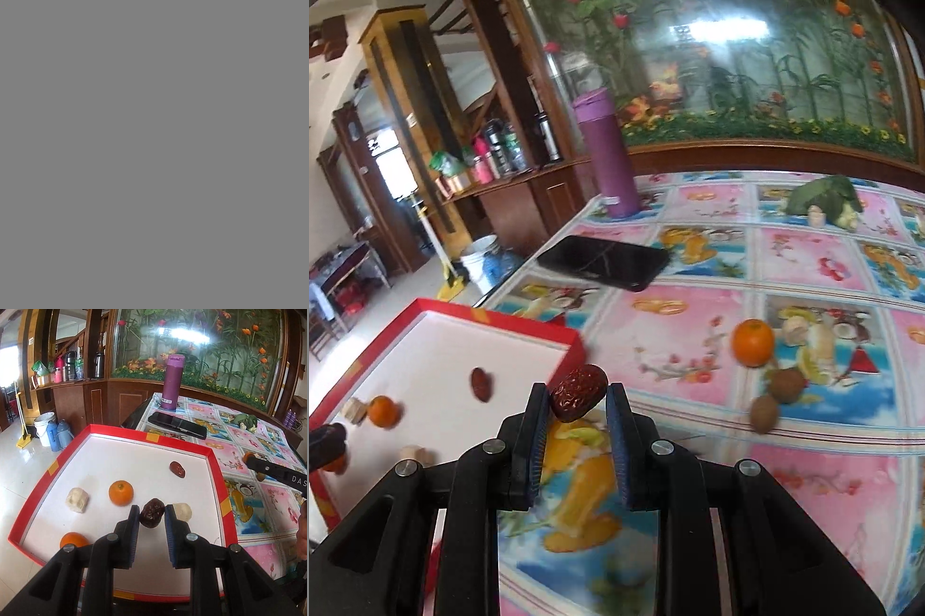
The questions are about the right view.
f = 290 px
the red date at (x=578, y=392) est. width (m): 0.02
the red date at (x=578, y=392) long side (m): 0.03
